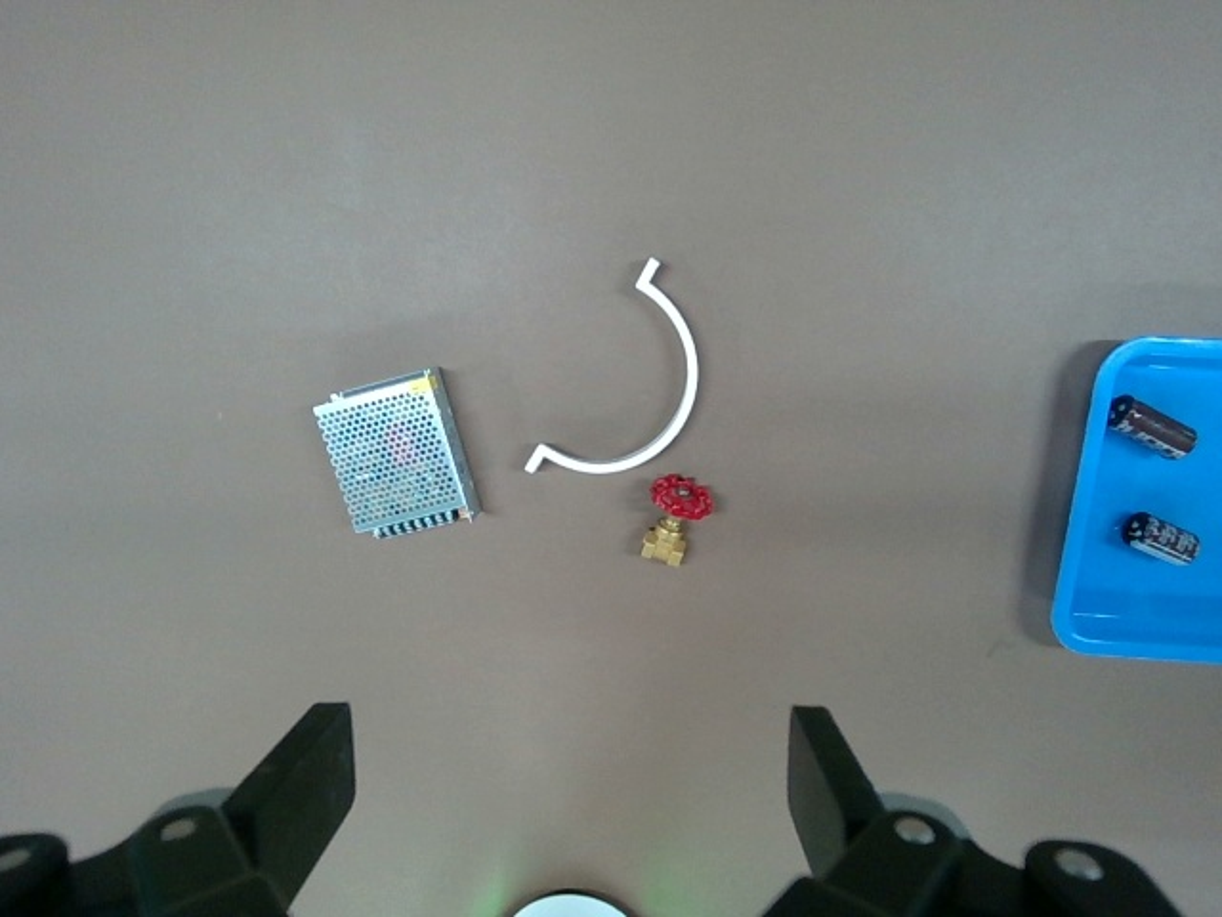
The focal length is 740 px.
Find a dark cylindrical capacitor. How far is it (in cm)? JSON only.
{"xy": [1131, 419], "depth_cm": 57.3}
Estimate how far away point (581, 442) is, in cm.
62.6
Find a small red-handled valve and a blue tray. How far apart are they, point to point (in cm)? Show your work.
Small red-handled valve: pixel (680, 497), depth ≈ 59.7 cm
Blue tray: pixel (1121, 602), depth ≈ 63.6 cm
Offset in the image plane ≈ 39.7 cm
Depth offset = 63.6 − 59.7 = 3.9 cm
Total distance = √(offset in the image plane² + depth offset²) = √(39.7² + 3.9²) = 39.9 cm
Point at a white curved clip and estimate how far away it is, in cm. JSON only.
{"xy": [545, 453], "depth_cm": 60.5}
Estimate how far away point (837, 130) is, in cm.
56.6
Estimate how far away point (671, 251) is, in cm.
58.9
